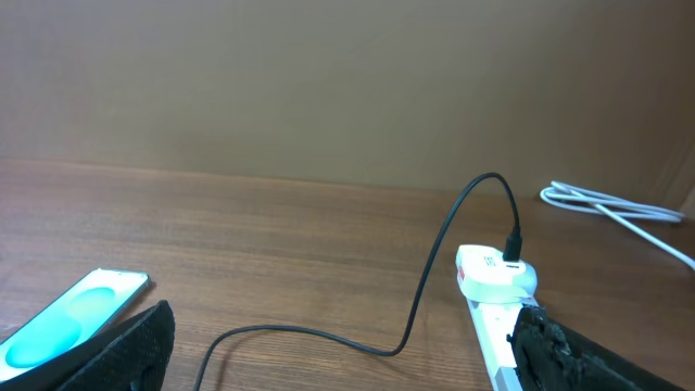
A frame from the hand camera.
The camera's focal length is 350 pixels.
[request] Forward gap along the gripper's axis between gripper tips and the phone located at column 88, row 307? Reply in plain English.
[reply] Counting only the direction the gripper points, the phone located at column 88, row 307 is ahead of the jaw tips by 182 mm.
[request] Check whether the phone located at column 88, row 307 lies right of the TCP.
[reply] no
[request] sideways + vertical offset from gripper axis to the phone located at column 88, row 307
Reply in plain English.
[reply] To center the phone located at column 88, row 307 on the tool axis, the gripper moves 243 mm left and 164 mm down.
